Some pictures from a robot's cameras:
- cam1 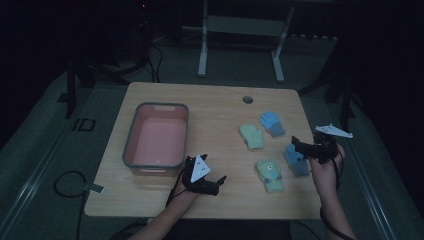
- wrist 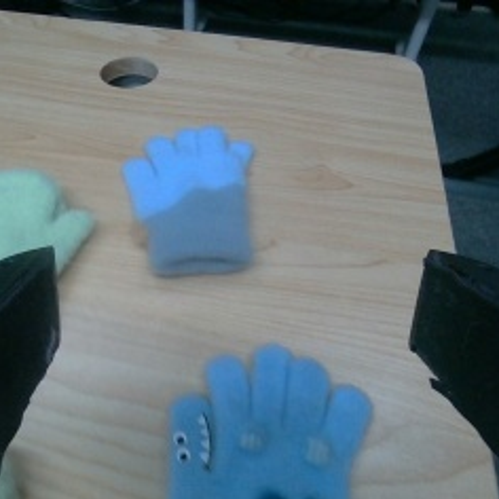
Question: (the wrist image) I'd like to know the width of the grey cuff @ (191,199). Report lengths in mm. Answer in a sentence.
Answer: The estimated width of the grey cuff @ (191,199) is 56 millimeters.

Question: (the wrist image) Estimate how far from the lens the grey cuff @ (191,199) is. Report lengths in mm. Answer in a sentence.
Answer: The distance between the lens and the grey cuff @ (191,199) is 278 millimeters.

